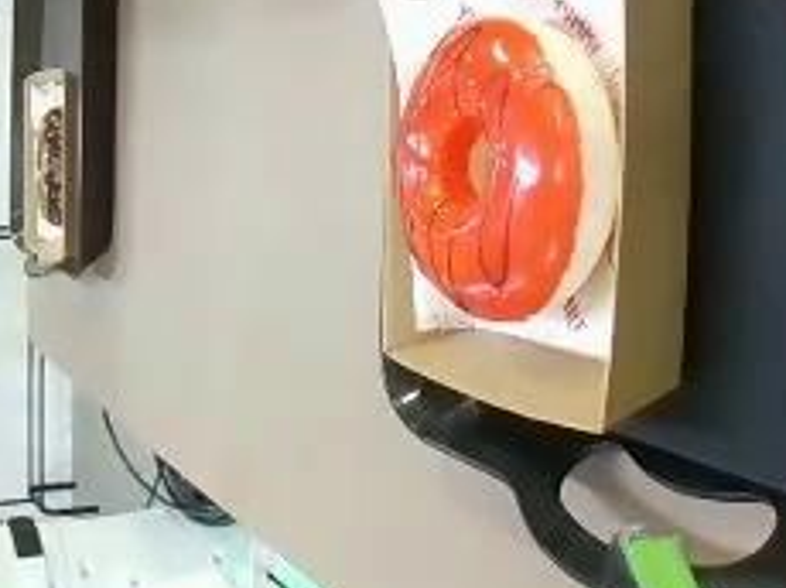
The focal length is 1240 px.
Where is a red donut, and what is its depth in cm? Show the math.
Pixel: (504, 145)
Endpoints: (507, 22), (507, 319)
Size in pixels = 319 - 22 = 297 px
Real size ≈ 8.9 cm
Depth = focal length * real size / size in pixels = 1240 * 8.9 / 297 = 37.2 cm
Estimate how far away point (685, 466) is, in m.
0.33
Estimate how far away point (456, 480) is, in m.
0.46
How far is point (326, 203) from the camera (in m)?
0.57
